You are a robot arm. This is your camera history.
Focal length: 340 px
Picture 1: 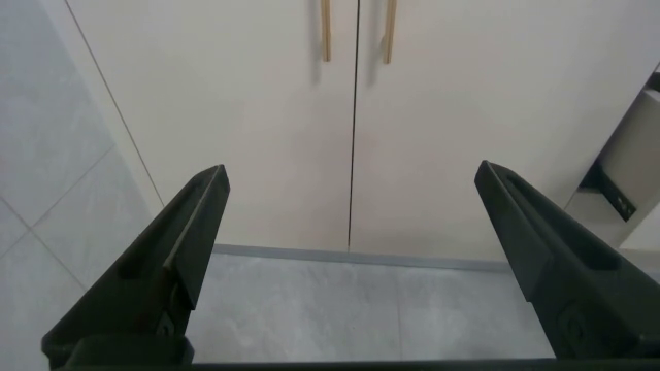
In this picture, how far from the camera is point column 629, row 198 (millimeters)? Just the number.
469
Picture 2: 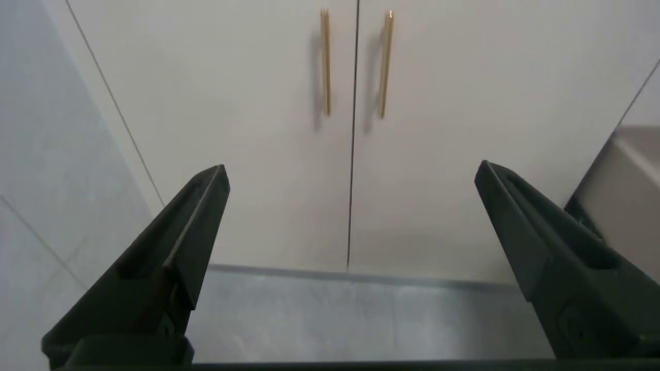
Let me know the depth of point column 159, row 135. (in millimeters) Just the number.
540
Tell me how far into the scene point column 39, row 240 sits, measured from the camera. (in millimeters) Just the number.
465
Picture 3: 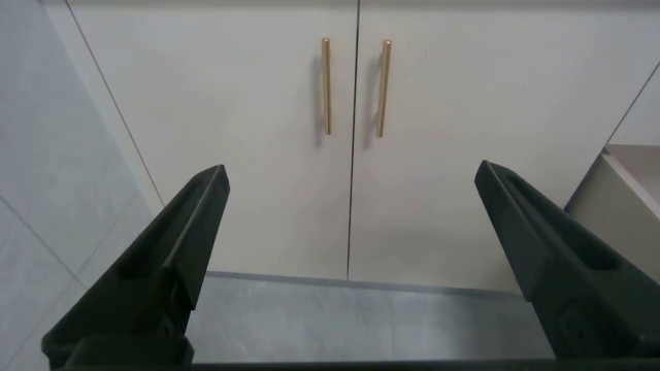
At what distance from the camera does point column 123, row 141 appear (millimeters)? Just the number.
557
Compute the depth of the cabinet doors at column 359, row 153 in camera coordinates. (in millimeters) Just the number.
527
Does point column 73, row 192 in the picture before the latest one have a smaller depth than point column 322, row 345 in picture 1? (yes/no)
yes
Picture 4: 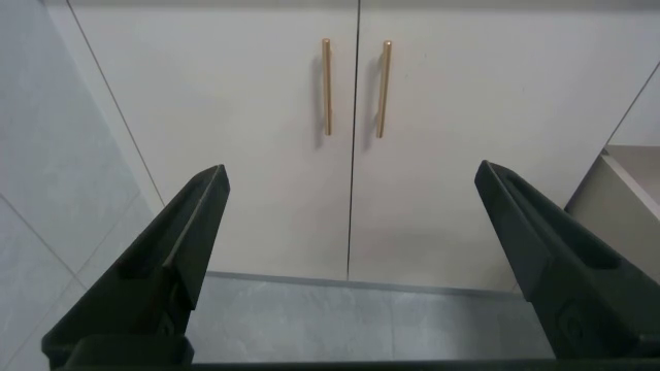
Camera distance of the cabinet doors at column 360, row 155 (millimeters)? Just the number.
531
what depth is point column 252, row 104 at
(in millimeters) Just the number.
485
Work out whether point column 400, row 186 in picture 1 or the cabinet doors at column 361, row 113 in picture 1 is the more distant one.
point column 400, row 186 in picture 1
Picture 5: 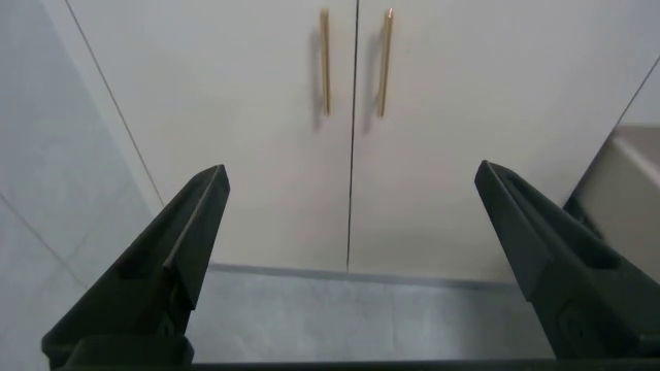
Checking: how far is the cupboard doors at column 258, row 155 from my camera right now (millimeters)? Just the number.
551
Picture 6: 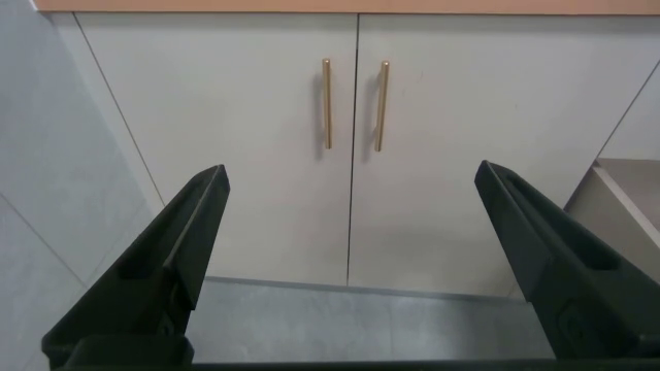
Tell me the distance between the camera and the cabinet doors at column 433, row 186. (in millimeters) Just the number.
565
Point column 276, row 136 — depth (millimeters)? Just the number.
519
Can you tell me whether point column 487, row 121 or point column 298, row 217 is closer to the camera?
point column 487, row 121
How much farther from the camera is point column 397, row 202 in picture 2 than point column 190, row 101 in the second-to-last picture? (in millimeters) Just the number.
104
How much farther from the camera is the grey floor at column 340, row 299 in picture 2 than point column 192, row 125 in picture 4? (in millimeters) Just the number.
313
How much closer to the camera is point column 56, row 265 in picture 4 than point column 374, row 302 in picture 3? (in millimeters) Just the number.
367
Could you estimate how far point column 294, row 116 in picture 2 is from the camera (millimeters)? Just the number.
495
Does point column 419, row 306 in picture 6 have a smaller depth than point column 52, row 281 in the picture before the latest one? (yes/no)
no
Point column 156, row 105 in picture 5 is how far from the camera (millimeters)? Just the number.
505
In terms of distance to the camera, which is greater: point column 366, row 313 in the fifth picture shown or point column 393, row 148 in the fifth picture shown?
point column 366, row 313 in the fifth picture shown
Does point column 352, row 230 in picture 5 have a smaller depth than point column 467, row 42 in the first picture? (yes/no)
no
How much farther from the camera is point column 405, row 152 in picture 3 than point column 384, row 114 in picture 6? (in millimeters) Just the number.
69
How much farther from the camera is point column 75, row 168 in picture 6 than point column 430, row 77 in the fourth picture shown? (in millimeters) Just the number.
68
